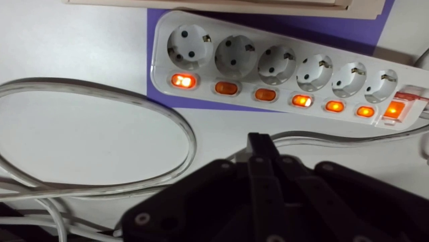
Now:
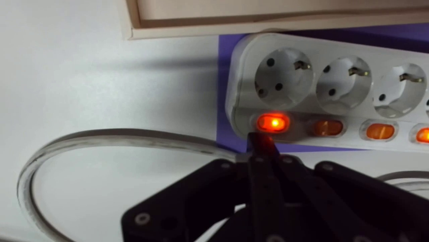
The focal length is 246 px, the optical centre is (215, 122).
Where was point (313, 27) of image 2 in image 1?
[218, 9]
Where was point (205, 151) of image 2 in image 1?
[136, 102]
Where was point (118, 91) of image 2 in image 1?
[61, 46]
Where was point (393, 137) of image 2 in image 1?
[276, 100]
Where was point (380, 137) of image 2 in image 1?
[265, 99]
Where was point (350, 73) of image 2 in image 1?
[246, 48]
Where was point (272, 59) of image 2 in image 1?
[185, 32]
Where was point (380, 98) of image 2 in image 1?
[270, 71]
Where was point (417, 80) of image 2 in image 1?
[292, 58]
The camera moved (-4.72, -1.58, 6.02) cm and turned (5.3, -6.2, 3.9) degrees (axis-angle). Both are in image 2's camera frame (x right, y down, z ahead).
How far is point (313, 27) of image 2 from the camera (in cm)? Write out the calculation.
Same point in image 1: (218, 9)
Lens distortion: small
Without the rotation = (218, 9) rotated by (-5.3, 6.2, -3.9) degrees = (237, 34)
Disparity in x = 237 - 313 = -76 px
Pixels from centre = 237 - 215 = 22 px
Depth = (focal length × move right - pixels from centre × move ahead) / disparity = (246 × (-4.72) - 22 × 6.02) / (-76) = (-1161.12 - 132.44) / (-76) = -1293.56 / (-76) = 17.0 cm
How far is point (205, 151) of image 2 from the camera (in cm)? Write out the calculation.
Same point in image 1: (136, 102)
Lens distortion: small
Without the rotation = (136, 102) rotated by (-5.3, 6.2, -3.9) degrees = (164, 129)
Disparity in x = 164 - 205 = -41 px
Pixels from centre = 164 - 215 = -51 px
Depth = (focal length × move right - pixels from centre × move ahead) / disparity = (246 × (-4.72) - (-51) × 6.02) / (-41) = (-1161.12 - (-307.02)) / (-41) = -854.1 / (-41) = 20.8 cm
